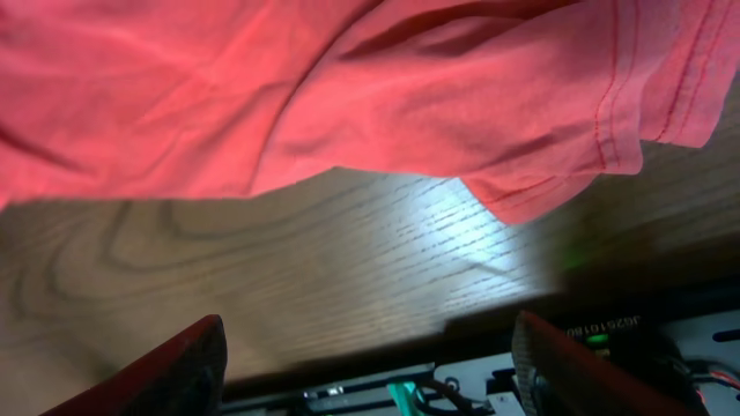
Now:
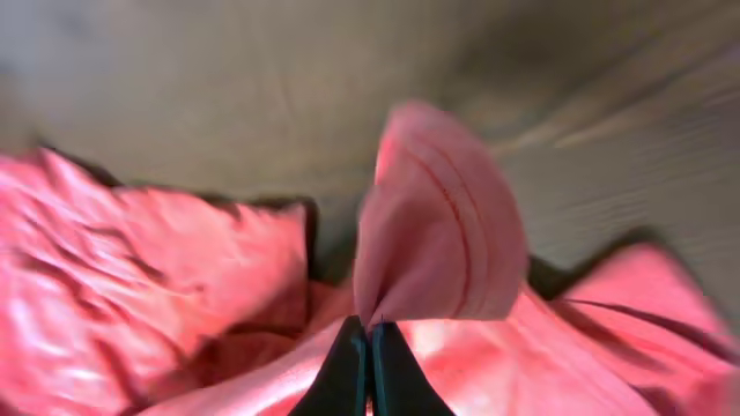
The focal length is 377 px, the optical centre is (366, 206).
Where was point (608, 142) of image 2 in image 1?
out of view
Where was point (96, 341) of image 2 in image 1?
out of view
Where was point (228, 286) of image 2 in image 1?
out of view
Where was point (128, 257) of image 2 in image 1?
out of view
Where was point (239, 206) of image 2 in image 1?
out of view
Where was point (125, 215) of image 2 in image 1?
out of view
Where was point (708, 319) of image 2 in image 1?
out of view
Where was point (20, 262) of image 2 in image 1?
out of view
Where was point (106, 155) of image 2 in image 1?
out of view
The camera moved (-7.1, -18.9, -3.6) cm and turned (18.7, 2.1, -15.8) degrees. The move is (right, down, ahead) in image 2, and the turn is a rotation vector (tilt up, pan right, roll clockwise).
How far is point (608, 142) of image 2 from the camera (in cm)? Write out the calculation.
In image 1: out of view, so can't triangulate
Depth by eye ~ 22.3 cm
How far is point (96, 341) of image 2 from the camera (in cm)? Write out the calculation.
In image 1: out of view, so can't triangulate
Depth by eye ~ 36.1 cm
